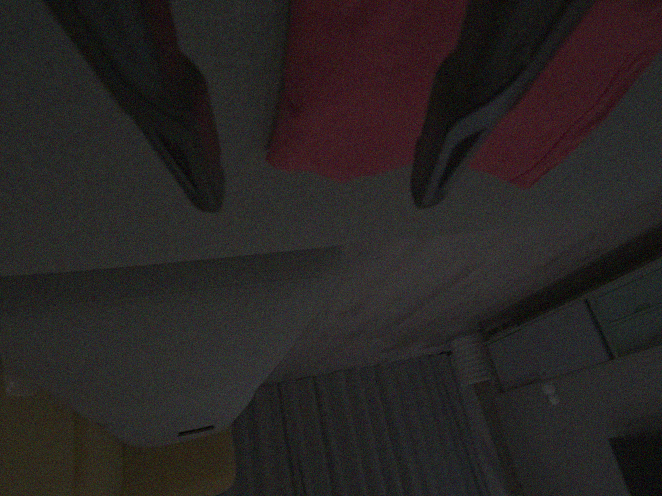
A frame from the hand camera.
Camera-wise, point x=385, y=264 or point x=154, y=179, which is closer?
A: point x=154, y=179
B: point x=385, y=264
A
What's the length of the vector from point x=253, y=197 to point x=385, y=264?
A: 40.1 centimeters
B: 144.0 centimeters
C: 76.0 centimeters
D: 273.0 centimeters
B
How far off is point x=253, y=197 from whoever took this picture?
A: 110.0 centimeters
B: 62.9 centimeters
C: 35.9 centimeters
C
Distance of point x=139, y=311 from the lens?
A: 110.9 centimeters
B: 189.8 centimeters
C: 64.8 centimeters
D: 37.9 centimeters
C
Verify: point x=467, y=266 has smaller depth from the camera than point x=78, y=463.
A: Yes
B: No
B
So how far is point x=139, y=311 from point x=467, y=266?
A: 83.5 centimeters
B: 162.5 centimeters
B
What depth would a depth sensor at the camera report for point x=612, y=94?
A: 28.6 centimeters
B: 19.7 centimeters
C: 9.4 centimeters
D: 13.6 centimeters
A
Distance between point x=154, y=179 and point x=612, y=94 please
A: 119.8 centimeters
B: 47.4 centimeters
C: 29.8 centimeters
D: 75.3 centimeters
C
